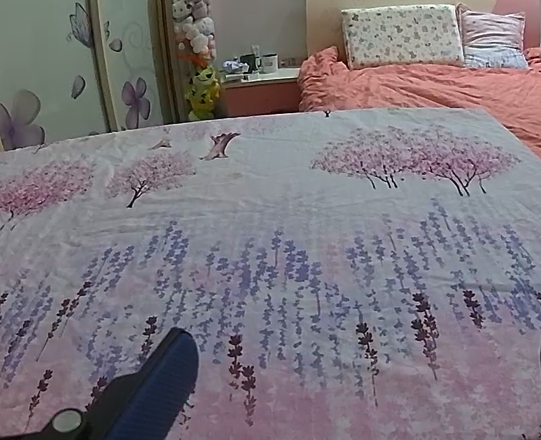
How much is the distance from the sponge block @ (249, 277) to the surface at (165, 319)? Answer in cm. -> Not in frame
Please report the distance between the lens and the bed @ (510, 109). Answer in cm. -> 136.4 centimeters
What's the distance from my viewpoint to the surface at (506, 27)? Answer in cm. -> 189.9 centimeters
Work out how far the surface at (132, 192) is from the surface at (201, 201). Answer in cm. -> 9.9 centimeters
